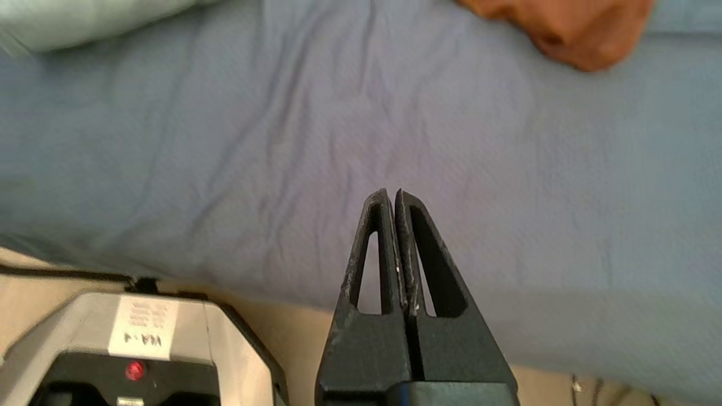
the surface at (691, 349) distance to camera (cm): 26.8
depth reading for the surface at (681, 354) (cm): 26.9
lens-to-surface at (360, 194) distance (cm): 30.0
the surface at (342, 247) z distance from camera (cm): 29.6
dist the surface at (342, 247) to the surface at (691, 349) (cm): 27.2
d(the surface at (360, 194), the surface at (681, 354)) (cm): 27.0
